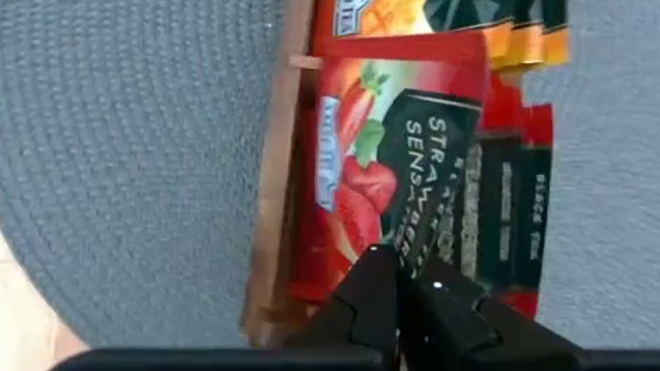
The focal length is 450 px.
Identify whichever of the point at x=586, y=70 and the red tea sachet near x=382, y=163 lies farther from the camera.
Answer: The point at x=586, y=70 is more distant.
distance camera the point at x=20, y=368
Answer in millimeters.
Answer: Looks like 157 mm.
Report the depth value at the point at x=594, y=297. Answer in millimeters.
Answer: 182 mm, roughly.
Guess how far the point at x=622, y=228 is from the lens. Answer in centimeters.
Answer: It's roughly 18.8 cm from the lens.
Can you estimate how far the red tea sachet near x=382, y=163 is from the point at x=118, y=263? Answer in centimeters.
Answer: Roughly 10.8 cm in a straight line.
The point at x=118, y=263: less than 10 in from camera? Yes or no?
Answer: yes
